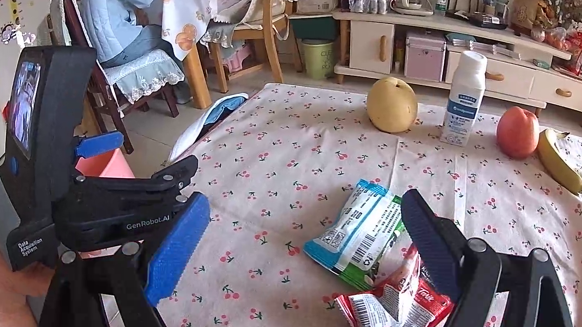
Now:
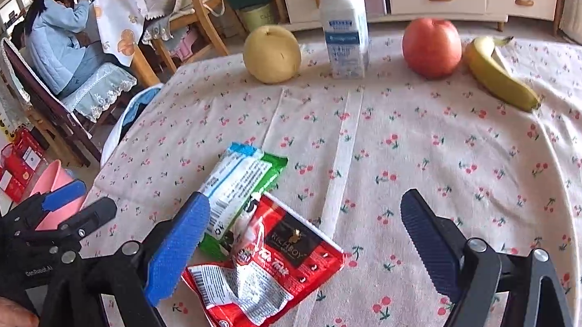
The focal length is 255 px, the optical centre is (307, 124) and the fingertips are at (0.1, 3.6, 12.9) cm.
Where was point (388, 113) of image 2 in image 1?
[487, 180]
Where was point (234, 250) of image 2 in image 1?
[391, 280]
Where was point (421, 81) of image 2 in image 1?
[506, 159]
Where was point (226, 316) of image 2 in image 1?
out of view
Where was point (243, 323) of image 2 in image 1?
out of view
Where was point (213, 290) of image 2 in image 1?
[376, 316]
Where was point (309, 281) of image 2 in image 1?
[447, 305]
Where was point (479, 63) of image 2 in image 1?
[547, 151]
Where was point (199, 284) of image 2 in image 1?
[360, 312]
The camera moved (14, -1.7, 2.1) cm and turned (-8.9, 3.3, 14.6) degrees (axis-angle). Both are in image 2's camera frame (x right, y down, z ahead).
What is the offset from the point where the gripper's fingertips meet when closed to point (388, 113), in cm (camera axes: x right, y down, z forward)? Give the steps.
Match in image 1: (487, 180)
Lens distortion: too large to triangulate
Depth by eye ≈ 26.5 cm
Right of the camera ≈ 8.7 cm
Down from the camera ≈ -1.3 cm
From the fingertips = (right, down, depth) - fingertips = (8.7, -1.3, 26.5) - (0.1, 3.6, 12.9) = (8.6, -4.9, 13.6) cm
Between the fingers? no
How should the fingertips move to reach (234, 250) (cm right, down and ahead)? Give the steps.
Match in image 1: (391, 280)
Lens distortion: too large to triangulate
Depth by eye ≈ 17.4 cm
Right of the camera ≈ -5.7 cm
Down from the camera ≈ 9.8 cm
From the fingertips = (right, down, depth) - fingertips = (-5.7, 9.8, 17.4) - (0.1, 3.6, 12.9) = (-5.8, 6.2, 4.5) cm
Between the fingers? no
